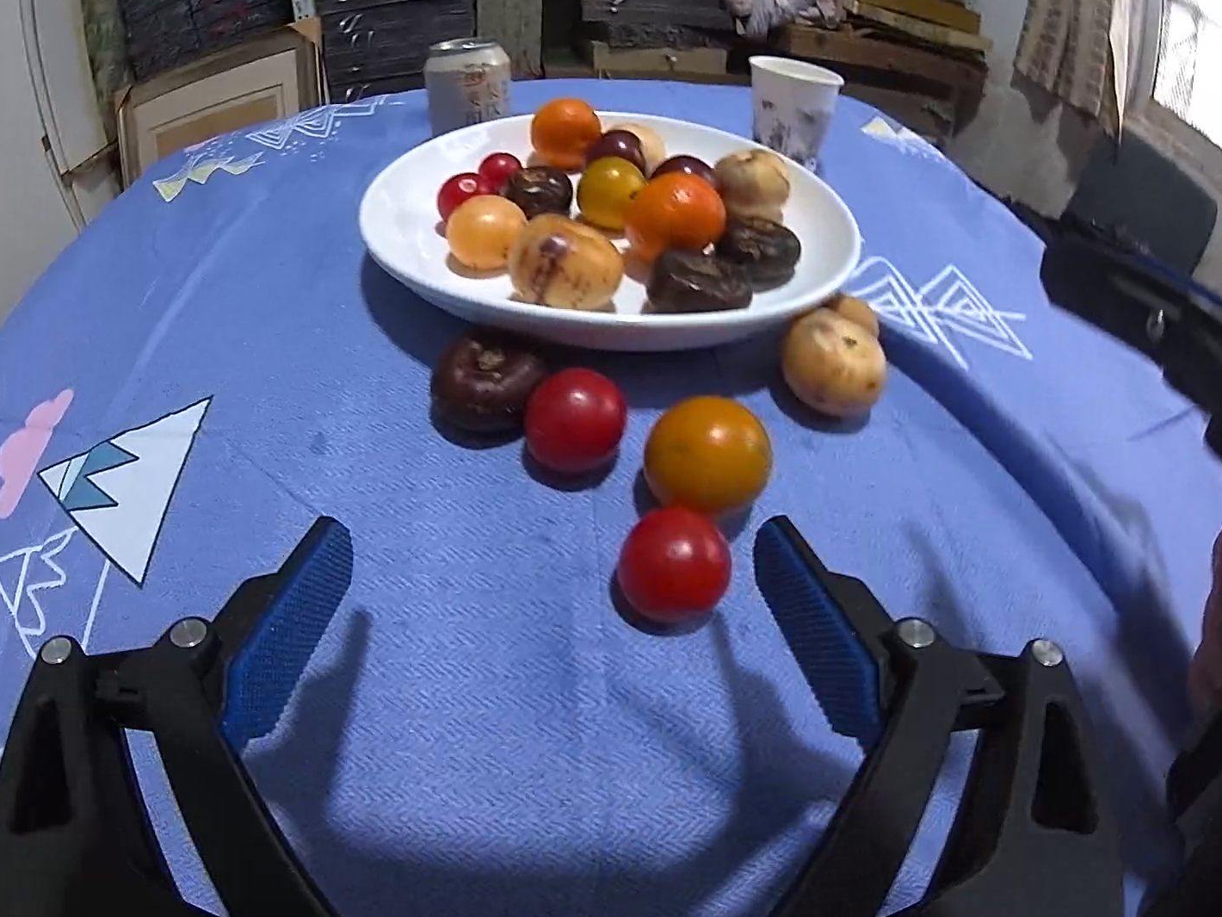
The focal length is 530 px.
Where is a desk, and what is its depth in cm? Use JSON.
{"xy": [472, 716], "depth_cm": 11.6}
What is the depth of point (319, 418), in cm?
19.1
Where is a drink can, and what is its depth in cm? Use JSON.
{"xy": [468, 84], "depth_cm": 33.4}
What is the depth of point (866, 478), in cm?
16.4
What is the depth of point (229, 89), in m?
0.99
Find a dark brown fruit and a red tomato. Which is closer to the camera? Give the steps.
Dark brown fruit: at (484, 378), depth ≈ 17.5 cm
Red tomato: at (575, 418), depth ≈ 15.4 cm
Compare the depths: 15.4 < 17.5
Closer: red tomato
